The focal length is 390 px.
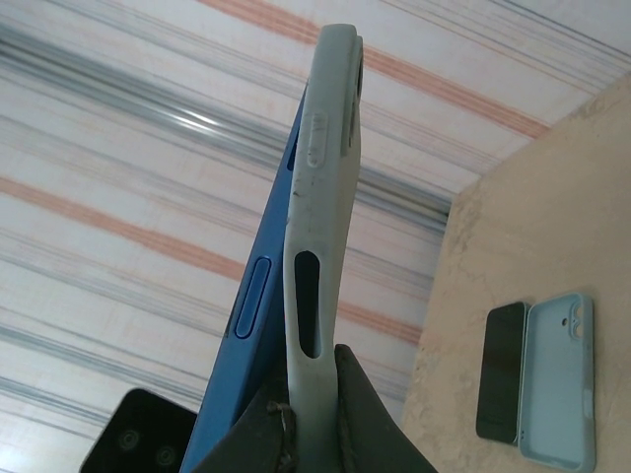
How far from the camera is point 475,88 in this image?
500mm

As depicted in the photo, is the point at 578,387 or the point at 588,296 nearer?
the point at 578,387

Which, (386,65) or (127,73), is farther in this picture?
(127,73)

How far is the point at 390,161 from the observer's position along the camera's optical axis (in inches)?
28.42

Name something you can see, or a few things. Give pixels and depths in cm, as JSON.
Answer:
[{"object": "empty pale blue cover", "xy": [558, 379], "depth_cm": 34.7}, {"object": "pale grey-green case", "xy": [321, 196], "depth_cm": 7.6}]

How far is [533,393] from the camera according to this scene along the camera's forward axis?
37.0cm

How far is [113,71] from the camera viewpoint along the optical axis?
0.73 meters

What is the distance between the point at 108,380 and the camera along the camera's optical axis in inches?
25.15

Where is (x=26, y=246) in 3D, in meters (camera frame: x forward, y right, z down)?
(0.672, -0.501, 0.022)

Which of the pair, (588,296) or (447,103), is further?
(447,103)

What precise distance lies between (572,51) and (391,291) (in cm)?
47.5

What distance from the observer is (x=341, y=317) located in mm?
724

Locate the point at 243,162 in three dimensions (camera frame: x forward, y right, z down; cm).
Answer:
(77.3, -14.0, -14.3)

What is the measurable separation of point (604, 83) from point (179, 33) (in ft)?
1.86

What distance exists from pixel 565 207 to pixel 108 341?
700 mm

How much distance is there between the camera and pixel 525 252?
0.47 metres

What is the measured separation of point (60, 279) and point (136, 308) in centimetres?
14.0

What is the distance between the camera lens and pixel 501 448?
15.34 inches
